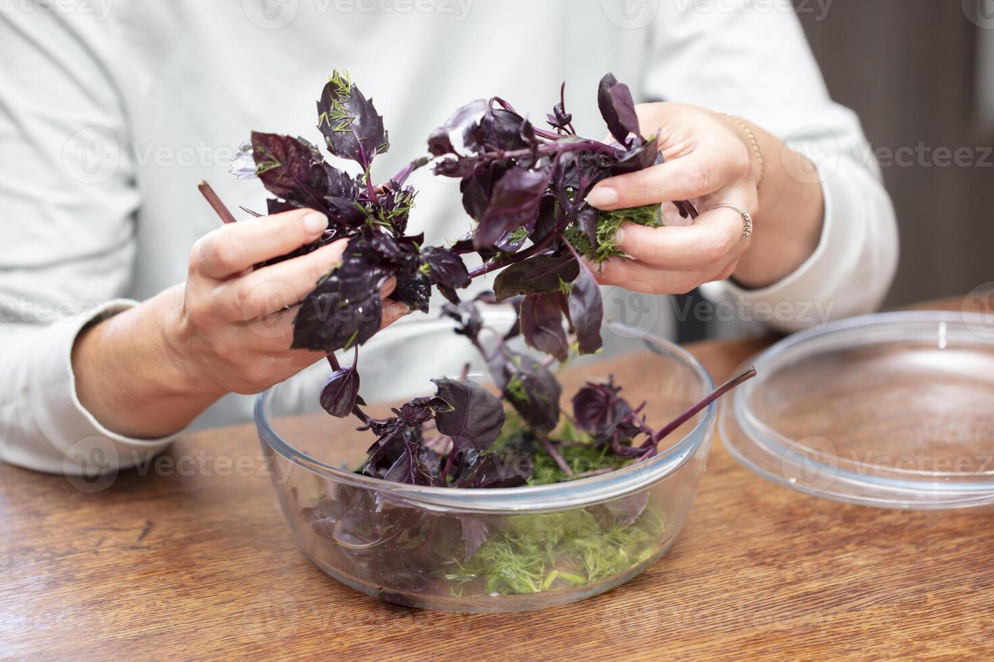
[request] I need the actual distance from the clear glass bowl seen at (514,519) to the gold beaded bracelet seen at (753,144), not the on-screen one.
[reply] Roughly 267 millimeters.
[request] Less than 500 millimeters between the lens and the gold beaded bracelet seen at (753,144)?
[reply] No.
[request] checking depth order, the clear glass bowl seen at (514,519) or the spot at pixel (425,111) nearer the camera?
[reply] The clear glass bowl seen at (514,519).
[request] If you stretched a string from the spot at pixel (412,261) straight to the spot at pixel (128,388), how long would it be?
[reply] Roughly 223 millimeters.
